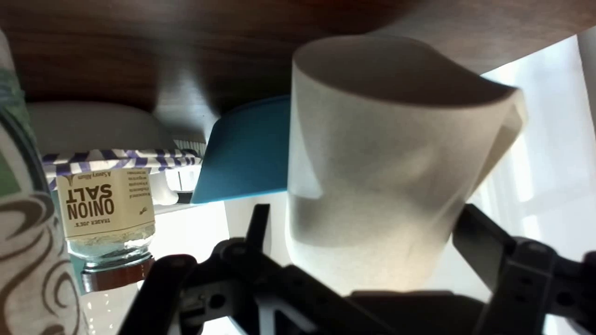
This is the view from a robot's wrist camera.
What's the camera's distance to point (x=269, y=148)?
[A] 0.624 m
[B] 0.204 m
[C] 0.357 m
-> [B]
How far is point (x=52, y=174) from me, looking through this camera?
[A] 0.149 m
[B] 0.297 m
-> [A]
Length of the straight line joining point (x=229, y=131) and point (x=52, y=174)?
[A] 0.066 m
[B] 0.103 m
-> [B]
Seen from the camera, which is farther off, point (x=229, y=131) or point (x=461, y=250)?
[A] point (x=461, y=250)
[B] point (x=229, y=131)
-> [B]
